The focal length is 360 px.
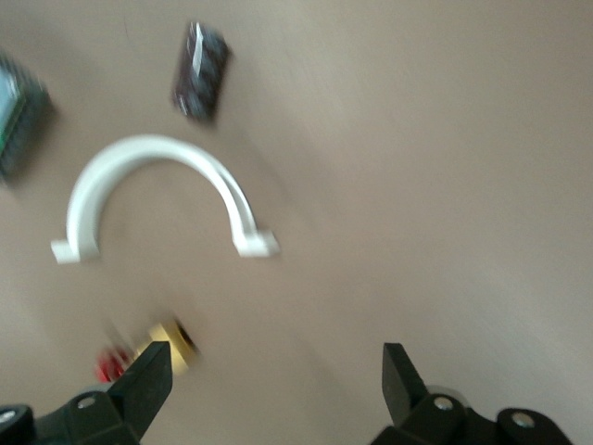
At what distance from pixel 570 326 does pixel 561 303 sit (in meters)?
0.019

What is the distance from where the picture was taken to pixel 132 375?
12.0cm

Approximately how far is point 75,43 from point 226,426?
36.9 centimetres

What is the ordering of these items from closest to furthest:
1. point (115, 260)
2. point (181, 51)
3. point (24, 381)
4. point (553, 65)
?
point (553, 65) < point (181, 51) < point (115, 260) < point (24, 381)

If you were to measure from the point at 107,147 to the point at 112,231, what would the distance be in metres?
0.075

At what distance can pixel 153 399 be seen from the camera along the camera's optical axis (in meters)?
0.133

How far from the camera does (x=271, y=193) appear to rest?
0.963 ft

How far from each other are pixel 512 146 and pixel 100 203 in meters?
0.343

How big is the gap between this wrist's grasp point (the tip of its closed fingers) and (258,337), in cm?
15.2

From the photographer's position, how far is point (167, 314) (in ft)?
1.069

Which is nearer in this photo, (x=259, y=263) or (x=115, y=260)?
(x=259, y=263)

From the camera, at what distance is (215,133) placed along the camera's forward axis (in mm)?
297

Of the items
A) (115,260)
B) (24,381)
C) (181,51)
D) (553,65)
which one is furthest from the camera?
(24,381)

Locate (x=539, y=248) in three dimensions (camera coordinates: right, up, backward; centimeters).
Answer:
(17.4, -1.6, -25.8)

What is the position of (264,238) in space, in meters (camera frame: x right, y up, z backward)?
(-0.027, -0.010, -0.282)

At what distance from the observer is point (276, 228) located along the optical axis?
296 mm

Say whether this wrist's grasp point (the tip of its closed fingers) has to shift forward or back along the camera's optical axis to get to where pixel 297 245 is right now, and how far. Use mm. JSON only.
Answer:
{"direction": "forward", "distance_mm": 130}

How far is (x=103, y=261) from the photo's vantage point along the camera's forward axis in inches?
13.10

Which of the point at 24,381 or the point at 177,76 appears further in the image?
the point at 24,381

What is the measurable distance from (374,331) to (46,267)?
315 mm

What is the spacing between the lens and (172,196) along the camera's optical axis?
311 millimetres

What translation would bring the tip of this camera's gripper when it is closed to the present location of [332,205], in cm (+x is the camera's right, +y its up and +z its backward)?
(3.6, 7.9, -12.0)

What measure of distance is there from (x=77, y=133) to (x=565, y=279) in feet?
1.368

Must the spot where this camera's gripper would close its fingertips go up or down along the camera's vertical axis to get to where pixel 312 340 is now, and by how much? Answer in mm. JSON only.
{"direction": "down", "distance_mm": 34}

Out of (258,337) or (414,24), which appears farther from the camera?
(258,337)

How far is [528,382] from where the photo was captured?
27.1 cm

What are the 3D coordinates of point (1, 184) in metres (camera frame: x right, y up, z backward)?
(-0.288, 0.040, -0.344)
